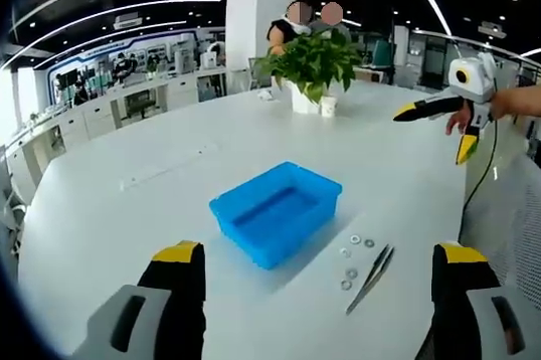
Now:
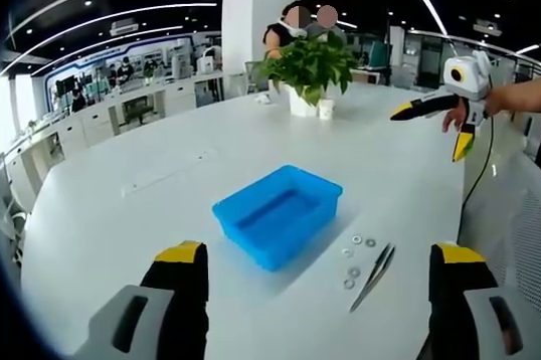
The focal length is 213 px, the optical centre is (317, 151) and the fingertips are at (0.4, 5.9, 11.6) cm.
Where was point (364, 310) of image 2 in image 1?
[361, 311]
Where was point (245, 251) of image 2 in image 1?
[242, 249]
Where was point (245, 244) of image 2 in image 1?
[242, 242]
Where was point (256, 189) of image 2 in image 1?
[255, 186]
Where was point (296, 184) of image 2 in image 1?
[295, 182]
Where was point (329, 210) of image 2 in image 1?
[328, 209]
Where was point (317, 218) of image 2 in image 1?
[315, 217]
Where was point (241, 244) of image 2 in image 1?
[238, 242]
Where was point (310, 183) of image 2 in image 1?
[309, 181]
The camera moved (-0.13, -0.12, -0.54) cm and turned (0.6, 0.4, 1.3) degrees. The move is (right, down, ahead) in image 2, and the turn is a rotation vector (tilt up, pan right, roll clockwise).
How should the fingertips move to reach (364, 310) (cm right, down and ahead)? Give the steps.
In image 1: (361, 311)
Lens distortion: too large to triangulate
Depth by eye ≈ 18.9 cm
Right of the camera ≈ 5.3 cm
Down from the camera ≈ 18.2 cm
Offset = (right, down, depth) - fingertips = (5.3, 18.2, 18.9) - (0.4, 5.9, 11.6) = (4.9, 12.3, 7.3) cm
If I closed now, would that point be between the fingertips? no
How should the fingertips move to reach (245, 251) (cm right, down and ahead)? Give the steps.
In image 1: (242, 249)
Lens distortion: too large to triangulate
Depth by eye ≈ 24.7 cm
Right of the camera ≈ -9.5 cm
Down from the camera ≈ 13.2 cm
Offset = (right, down, depth) - fingertips = (-9.5, 13.2, 24.7) - (0.4, 5.9, 11.6) = (-9.9, 7.3, 13.1) cm
If I closed now, would that point be between the fingertips? no
